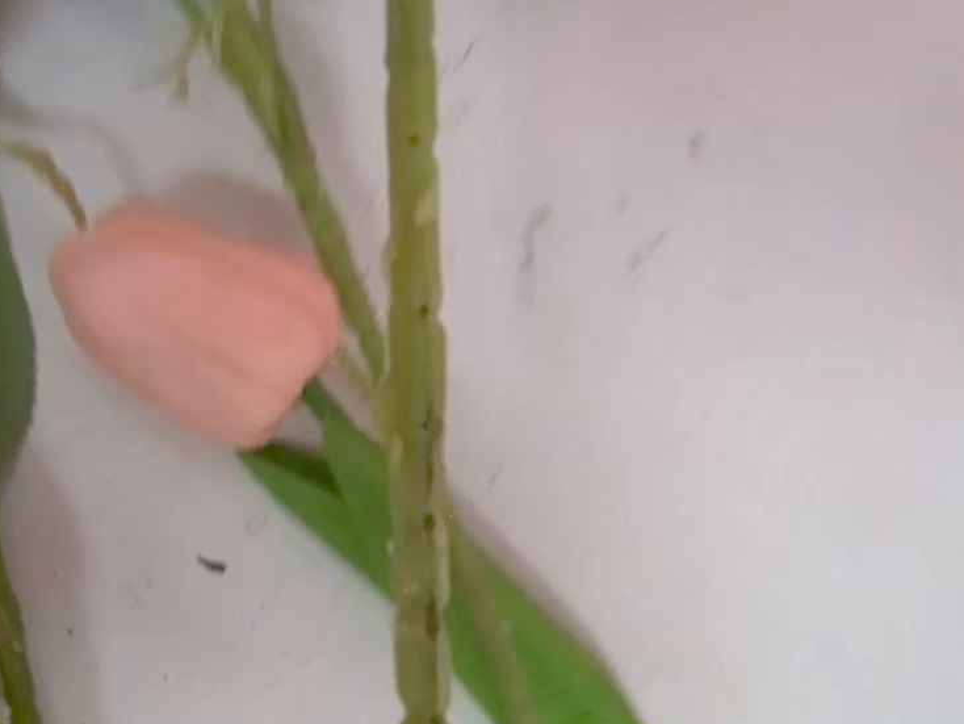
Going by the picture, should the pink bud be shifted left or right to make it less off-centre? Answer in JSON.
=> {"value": "right"}
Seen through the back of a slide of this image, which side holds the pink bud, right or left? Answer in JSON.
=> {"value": "right"}
